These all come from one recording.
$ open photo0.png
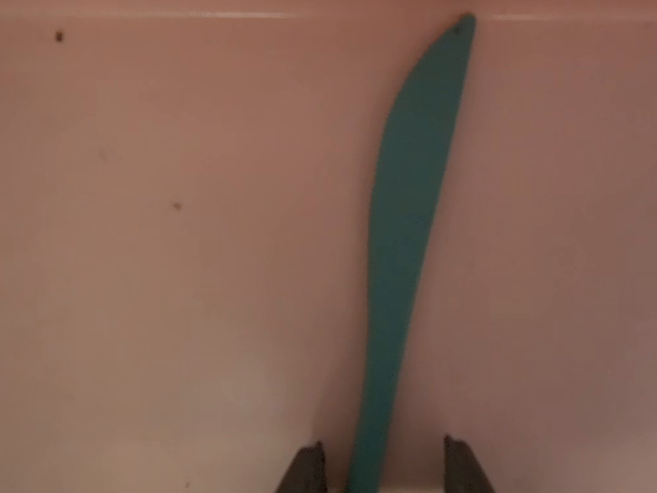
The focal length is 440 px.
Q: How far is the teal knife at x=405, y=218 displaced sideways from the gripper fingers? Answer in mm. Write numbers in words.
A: Right by six millimetres
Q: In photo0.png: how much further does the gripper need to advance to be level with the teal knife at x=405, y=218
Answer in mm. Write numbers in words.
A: Sixteen millimetres
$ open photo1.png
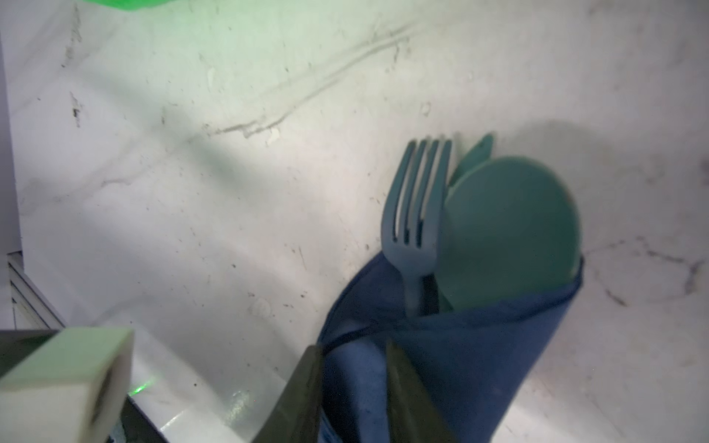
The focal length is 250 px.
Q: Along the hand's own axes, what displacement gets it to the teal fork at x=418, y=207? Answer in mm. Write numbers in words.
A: Right by twenty-six millimetres, up by forty-eight millimetres, forward by twenty-two millimetres
